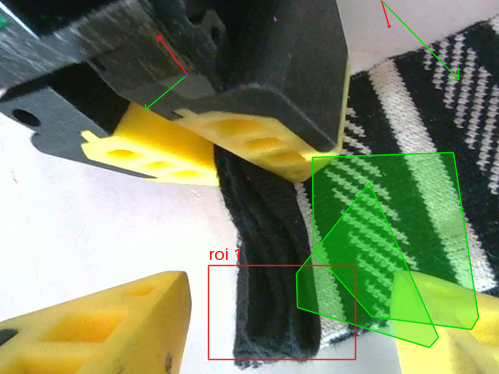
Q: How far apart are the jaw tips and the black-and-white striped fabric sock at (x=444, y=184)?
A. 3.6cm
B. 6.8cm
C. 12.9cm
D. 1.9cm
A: B. 6.8cm
